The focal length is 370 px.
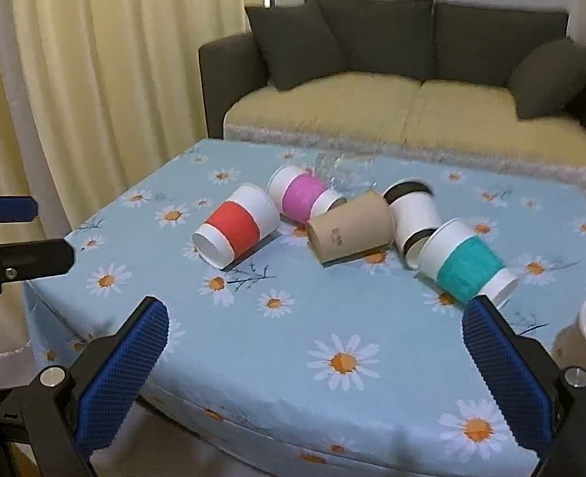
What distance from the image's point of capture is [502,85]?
108.9 cm

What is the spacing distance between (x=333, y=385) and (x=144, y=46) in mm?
1173

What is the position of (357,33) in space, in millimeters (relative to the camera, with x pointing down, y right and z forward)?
(-780, 241, 1229)

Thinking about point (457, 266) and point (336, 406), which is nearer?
point (336, 406)

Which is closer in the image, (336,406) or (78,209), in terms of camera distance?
(336,406)

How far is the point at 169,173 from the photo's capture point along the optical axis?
66.3 centimetres

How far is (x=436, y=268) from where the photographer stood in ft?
1.137

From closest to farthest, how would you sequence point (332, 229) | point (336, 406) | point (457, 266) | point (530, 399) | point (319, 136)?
1. point (530, 399)
2. point (336, 406)
3. point (457, 266)
4. point (332, 229)
5. point (319, 136)

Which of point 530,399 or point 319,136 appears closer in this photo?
point 530,399

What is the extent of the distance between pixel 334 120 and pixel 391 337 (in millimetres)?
770

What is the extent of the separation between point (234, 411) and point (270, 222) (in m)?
0.225

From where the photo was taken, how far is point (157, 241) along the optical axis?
1.592 ft

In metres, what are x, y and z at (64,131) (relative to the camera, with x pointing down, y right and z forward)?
(-0.283, -0.655, 0.859)

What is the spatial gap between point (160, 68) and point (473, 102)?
1.060m

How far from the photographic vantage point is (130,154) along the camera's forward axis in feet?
3.652

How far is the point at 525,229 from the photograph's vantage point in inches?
17.19

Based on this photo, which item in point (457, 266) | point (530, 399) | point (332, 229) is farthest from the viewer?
point (332, 229)

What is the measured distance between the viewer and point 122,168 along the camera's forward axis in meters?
1.096

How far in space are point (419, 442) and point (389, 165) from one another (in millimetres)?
479

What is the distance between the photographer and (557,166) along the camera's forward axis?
0.736 meters

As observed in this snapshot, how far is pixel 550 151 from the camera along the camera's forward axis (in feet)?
2.440

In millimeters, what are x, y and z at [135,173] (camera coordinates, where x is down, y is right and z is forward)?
(-211, -540, 1154)
